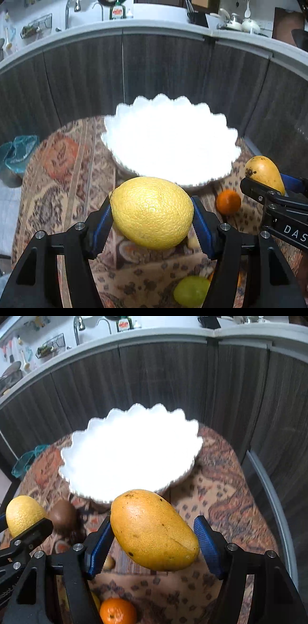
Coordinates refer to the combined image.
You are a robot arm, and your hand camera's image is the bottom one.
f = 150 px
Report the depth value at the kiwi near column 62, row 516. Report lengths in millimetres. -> 190
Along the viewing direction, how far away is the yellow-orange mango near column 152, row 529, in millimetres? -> 84
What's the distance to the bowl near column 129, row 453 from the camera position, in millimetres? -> 327
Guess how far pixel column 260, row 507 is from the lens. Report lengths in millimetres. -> 330
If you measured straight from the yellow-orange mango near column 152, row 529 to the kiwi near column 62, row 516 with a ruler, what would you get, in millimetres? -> 182
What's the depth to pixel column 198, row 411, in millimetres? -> 713
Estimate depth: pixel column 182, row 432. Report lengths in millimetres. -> 301
